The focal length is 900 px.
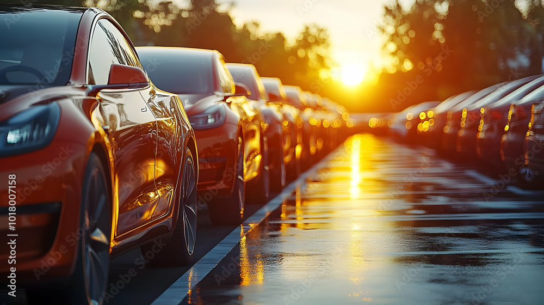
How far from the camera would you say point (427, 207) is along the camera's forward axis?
10312 millimetres

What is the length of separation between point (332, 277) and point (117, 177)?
5.83 feet

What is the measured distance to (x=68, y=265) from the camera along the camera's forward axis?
146 inches

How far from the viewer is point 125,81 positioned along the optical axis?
4785mm

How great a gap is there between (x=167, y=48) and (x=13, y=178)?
6.01 meters

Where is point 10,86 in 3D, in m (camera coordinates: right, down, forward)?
(-1.23, -0.31, 4.23)

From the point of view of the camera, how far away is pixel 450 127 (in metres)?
20.9

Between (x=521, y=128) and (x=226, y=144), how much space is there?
5145 mm

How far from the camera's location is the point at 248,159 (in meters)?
9.46

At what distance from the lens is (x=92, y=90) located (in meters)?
4.47

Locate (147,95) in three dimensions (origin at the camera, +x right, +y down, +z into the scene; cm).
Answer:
(-79, -36, 572)

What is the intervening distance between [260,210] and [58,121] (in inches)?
255

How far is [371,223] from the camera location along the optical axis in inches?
346

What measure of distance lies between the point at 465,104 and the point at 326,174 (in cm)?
475

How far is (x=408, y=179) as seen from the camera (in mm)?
15172

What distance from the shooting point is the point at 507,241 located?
24.0 feet

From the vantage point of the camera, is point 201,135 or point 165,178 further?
point 201,135

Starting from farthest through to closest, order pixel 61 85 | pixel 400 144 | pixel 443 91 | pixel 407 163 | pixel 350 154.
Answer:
pixel 443 91
pixel 400 144
pixel 350 154
pixel 407 163
pixel 61 85

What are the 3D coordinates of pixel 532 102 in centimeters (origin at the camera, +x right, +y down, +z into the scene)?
(328, -63, 1134)

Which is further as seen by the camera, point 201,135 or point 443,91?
point 443,91

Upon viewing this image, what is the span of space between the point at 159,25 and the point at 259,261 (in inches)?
2365

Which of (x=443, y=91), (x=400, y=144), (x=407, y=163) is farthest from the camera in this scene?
(x=443, y=91)

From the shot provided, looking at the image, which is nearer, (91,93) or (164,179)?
(91,93)
